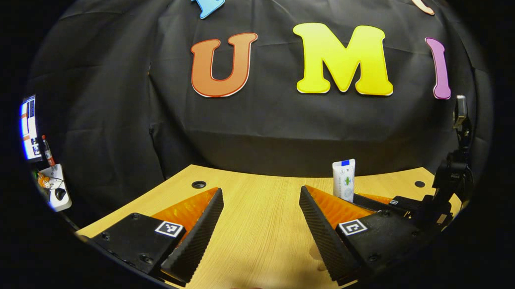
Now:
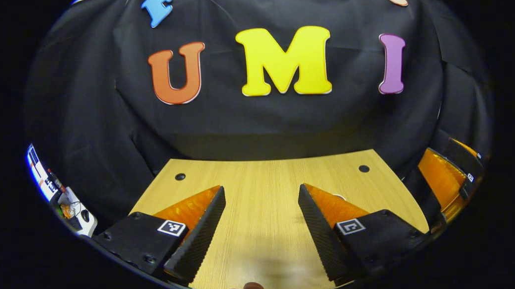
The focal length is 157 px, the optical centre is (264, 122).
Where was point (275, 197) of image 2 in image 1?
hidden
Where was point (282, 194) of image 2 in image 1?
hidden
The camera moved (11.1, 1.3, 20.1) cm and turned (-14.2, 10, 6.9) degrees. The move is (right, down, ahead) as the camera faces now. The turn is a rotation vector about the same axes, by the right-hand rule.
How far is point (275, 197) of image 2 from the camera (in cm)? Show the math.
In image 1: hidden, so can't triangulate
Depth ≈ 41.0 cm
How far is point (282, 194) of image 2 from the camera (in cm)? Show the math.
In image 1: hidden, so can't triangulate
Depth ≈ 41.8 cm
